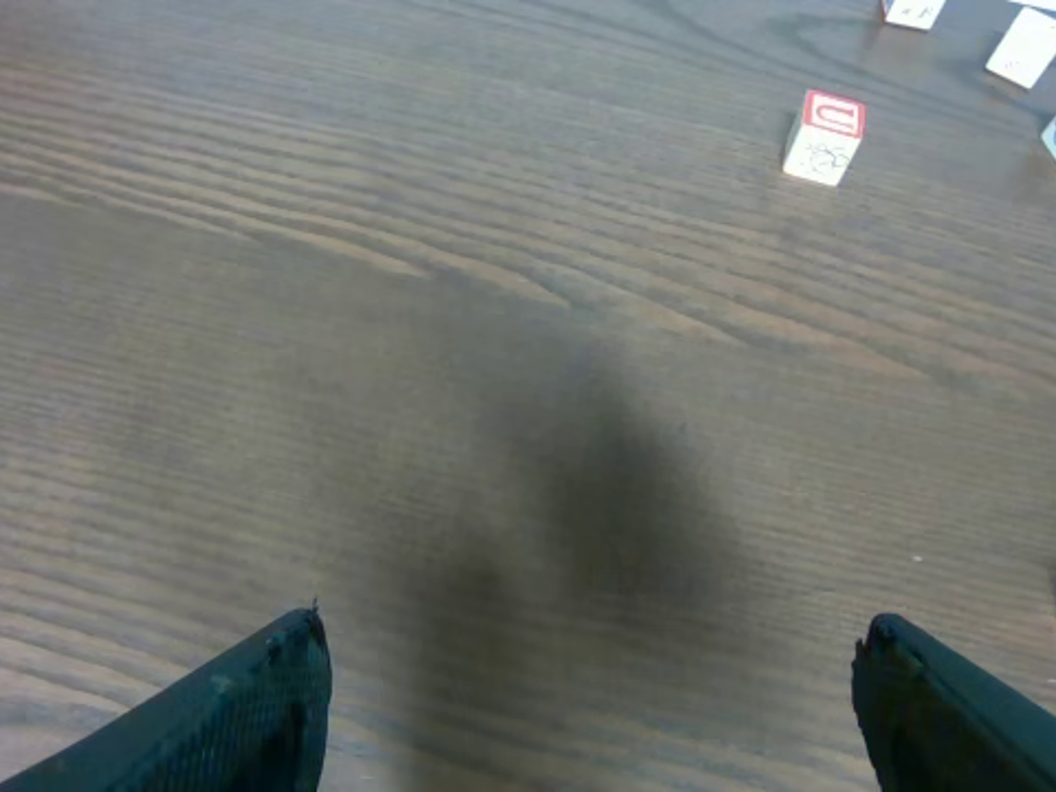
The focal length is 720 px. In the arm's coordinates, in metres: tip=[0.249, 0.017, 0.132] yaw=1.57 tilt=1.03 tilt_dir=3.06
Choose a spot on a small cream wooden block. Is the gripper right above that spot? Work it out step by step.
Small cream wooden block: at (826, 135)
Spot straight below the gripper: (524, 758)
Offset right in the image ≈ 0.127 m
Offset up in the image ≈ 0.271 m
Image right, in the arm's axes = (cos(yaw), sin(yaw)) = (cos(1.57), sin(1.57)) = (0.001, 1.000)
Image up, in the arm's axes = (-sin(yaw), cos(yaw)) = (-1.000, 0.001)
Move = offset right × image right + offset up × image up = 0.127 × (0.001, 1.000) + 0.271 × (-1.000, 0.001) = (-0.271, 0.127) m
Goal = tip + move = (0.249, 0.017) + (-0.271, 0.127) = (-0.022, 0.144) m
Length of the move = √((-0.271)² + 0.127²) = 0.299 m
Lined up (within 0.02 m)? 0.299 ≥ 0.02, so no
